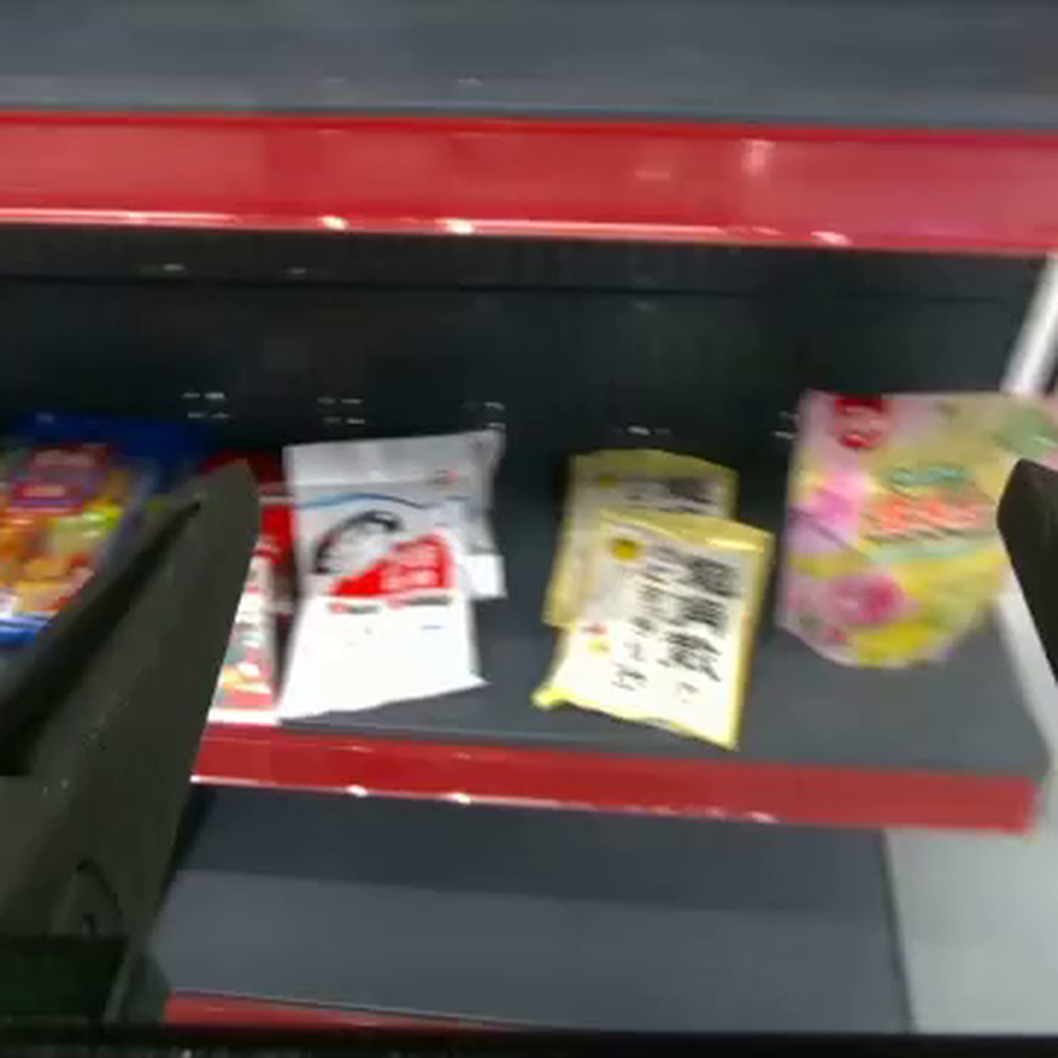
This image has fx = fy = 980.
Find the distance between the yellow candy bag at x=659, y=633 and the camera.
0.693 meters

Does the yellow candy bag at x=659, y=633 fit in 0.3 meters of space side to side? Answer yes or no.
Yes

